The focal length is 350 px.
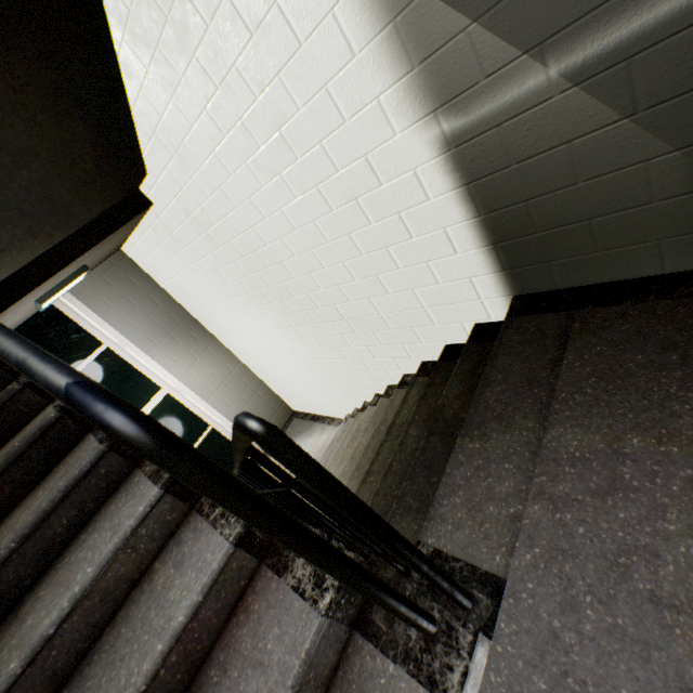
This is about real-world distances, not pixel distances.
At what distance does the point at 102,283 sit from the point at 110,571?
13.0 ft

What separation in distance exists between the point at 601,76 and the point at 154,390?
5.08m

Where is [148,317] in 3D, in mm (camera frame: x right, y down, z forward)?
(-2531, -367, 4438)

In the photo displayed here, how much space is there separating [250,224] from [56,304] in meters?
2.96

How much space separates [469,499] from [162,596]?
105 centimetres

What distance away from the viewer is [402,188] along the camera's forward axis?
1.75 m

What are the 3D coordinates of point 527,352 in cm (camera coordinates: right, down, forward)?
(82, 3, 157)

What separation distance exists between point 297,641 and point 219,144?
247cm

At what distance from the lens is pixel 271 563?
1130 mm

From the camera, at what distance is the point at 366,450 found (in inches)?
107

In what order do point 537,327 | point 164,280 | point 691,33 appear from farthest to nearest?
point 164,280, point 537,327, point 691,33

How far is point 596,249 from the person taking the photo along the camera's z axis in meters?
1.51

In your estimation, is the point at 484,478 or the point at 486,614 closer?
the point at 486,614

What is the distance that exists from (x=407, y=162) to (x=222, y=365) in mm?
4165

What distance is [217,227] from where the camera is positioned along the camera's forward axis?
2.86 m

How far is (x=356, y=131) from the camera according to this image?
165 centimetres

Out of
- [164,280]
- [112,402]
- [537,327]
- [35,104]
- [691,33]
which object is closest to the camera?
[112,402]

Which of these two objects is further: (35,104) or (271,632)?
(35,104)

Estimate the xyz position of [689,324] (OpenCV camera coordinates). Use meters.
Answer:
(1.23, -0.08, 1.24)

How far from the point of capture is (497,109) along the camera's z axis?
51.6 inches

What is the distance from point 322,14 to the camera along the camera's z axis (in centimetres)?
136

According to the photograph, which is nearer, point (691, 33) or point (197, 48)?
point (691, 33)

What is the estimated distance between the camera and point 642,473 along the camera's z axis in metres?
1.02
